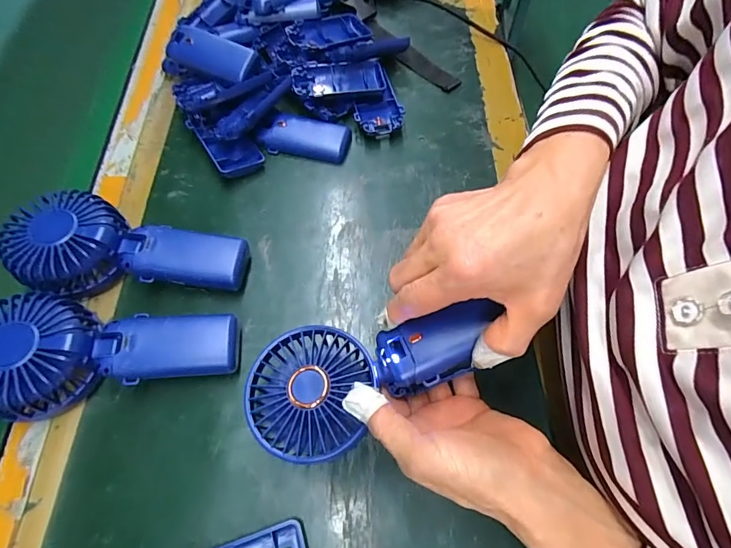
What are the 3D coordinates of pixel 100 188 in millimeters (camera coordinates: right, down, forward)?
(-251, -81, 385)

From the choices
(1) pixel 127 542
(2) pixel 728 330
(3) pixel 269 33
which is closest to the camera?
(2) pixel 728 330

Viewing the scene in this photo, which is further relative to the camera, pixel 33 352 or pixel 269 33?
pixel 269 33

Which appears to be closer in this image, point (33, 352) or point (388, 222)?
point (33, 352)

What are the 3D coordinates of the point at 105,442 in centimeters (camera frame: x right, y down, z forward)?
(-18.3, 11.9, 28.7)

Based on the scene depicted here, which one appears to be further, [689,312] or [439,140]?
[439,140]

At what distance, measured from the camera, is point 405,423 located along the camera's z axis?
221 mm

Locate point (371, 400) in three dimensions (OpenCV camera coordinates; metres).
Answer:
(0.004, 0.071, 0.230)

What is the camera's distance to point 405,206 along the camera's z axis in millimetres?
383

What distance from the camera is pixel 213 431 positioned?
0.952 ft

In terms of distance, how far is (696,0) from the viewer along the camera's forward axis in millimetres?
243

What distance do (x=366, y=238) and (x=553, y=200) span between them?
0.184 meters

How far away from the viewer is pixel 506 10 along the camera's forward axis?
5.316 feet

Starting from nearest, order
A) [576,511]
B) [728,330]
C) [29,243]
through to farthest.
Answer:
[728,330]
[576,511]
[29,243]

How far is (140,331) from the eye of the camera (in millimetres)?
289

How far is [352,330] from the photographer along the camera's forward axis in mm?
327

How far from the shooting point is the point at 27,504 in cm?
26.7

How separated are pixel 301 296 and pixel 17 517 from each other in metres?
0.234

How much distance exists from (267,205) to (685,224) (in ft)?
1.017

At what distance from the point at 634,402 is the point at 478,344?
0.259 feet

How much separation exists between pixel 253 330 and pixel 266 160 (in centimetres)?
17.5

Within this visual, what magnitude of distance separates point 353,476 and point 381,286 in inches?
5.75

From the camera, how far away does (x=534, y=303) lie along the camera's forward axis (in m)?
0.214
